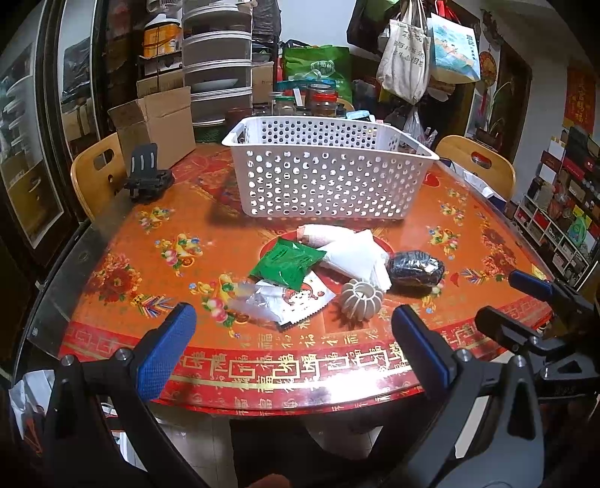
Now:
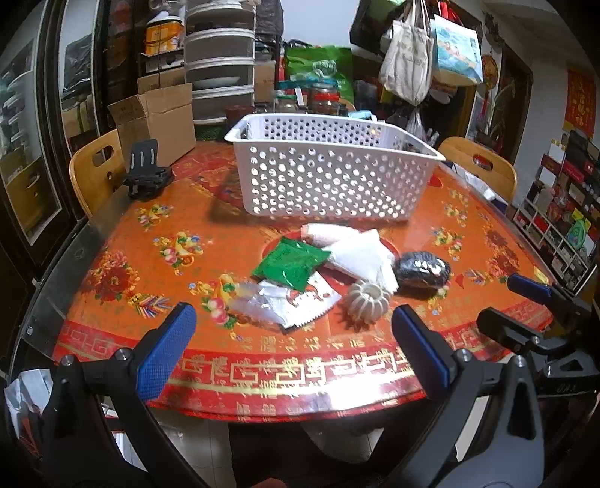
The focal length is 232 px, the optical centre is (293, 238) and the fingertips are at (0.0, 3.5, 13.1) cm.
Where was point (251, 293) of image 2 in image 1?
[249, 293]
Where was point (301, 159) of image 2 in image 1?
[296, 161]
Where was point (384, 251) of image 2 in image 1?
[378, 250]
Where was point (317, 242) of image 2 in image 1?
[313, 243]
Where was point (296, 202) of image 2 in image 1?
[293, 203]
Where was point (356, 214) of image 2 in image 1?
[352, 215]
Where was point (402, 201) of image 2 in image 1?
[398, 200]
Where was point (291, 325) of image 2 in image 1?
[286, 322]
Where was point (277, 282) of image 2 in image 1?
[274, 281]
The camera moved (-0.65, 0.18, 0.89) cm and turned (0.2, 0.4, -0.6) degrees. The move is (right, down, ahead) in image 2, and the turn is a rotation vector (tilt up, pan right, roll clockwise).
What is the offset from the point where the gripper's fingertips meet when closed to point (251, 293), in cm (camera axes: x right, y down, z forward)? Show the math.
In image 1: (249, 293)
Lens distortion: small
With the camera's turn undone = (249, 293) rotated by (-0.2, -0.4, 0.6) degrees = (247, 293)
Disparity in x = 247 - 251 = -4 px, too small to triangulate
Depth by eye ~ 23.1 cm
Right of the camera ~ -4.3 cm
Down from the camera ~ 5.7 cm
From the fingertips = (right, down, depth) - fingertips = (-4.3, 5.7, 23.1) - (0.0, 3.5, 13.1) = (-4.3, 2.2, 10.0) cm
Is that point where the fingertips would close? no
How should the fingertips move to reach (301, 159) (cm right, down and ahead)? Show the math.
In image 1: (296, 161)
Lens distortion: small
With the camera's turn undone = (296, 161) rotated by (-0.2, -0.4, 0.6) degrees = (295, 162)
Disparity in x = 295 - 301 = -6 px, too small to triangulate
Depth by eye ~ 27.0 cm
Right of the camera ~ 1.0 cm
Down from the camera ~ -9.6 cm
From the fingertips = (right, down, depth) - fingertips = (1.0, -9.6, 27.0) - (0.0, 3.5, 13.1) = (1.0, -13.1, 13.9) cm
Is that point where the fingertips would close? no
